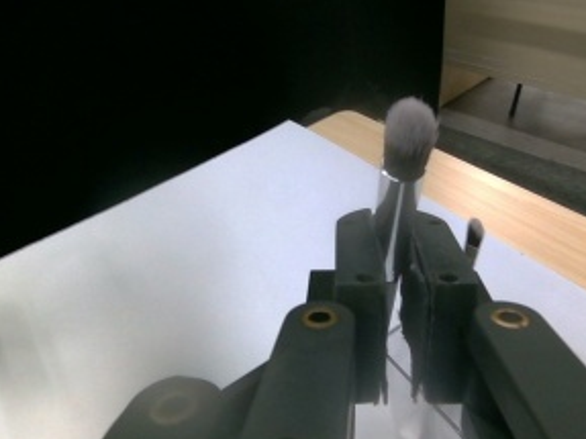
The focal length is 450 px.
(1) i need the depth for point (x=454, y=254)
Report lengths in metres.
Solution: 0.082 metres.
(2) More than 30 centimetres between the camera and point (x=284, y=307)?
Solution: Yes.
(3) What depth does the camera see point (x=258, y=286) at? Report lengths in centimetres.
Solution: 41.6 centimetres.
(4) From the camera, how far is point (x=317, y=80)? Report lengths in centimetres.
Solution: 106.1 centimetres.
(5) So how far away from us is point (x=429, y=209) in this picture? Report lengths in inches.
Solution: 17.3 inches.
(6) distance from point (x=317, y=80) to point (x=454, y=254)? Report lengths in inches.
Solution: 40.8 inches.
